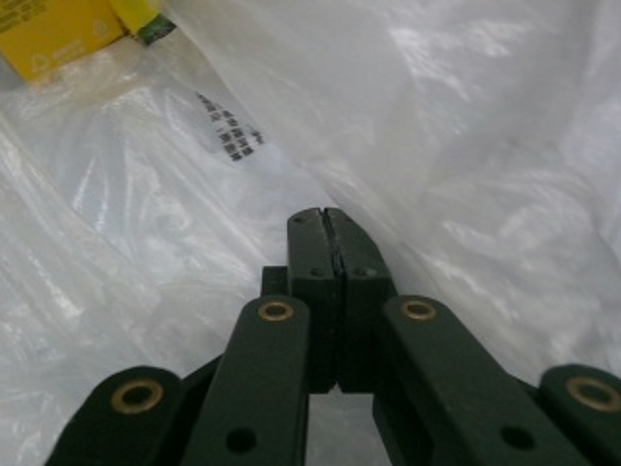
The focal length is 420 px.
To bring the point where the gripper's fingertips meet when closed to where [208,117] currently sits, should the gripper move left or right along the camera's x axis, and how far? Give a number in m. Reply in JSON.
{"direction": "left", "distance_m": 0.038}

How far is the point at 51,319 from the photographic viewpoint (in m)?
0.11

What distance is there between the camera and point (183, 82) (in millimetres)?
148

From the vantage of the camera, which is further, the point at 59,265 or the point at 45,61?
the point at 45,61

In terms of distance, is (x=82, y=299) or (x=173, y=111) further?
(x=173, y=111)

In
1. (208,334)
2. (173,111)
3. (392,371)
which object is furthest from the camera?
(173,111)

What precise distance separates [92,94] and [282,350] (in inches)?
5.22

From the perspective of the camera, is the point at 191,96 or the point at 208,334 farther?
the point at 191,96

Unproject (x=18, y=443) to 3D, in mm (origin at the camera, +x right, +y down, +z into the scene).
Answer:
(-65, 47, 91)

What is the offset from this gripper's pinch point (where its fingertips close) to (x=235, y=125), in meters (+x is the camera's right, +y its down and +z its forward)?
(-0.028, -0.039, 0.015)

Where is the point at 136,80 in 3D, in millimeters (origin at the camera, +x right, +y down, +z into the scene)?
(-63, -55, 150)

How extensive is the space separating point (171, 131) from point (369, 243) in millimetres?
84

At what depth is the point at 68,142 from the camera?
137mm

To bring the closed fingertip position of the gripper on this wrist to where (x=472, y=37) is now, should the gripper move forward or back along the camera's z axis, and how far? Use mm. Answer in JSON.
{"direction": "forward", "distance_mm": 36}

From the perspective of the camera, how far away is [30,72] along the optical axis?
14.9 cm

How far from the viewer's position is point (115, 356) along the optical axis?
0.330 feet

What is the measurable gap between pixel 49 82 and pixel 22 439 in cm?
12.5

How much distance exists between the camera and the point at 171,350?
9.8cm

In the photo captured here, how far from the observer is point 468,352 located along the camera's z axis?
2.44 inches

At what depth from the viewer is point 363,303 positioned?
0.250ft

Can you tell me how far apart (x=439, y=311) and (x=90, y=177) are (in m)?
0.11

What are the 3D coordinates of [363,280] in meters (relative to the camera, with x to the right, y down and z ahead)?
(0.009, 0.008, 0.076)

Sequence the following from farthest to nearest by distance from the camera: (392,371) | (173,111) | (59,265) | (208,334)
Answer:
(173,111) > (59,265) > (208,334) > (392,371)

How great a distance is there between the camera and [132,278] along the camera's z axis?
113 millimetres

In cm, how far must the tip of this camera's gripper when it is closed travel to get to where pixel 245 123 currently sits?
5.0

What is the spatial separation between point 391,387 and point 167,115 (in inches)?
4.49

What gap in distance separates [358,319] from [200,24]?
0.13 metres
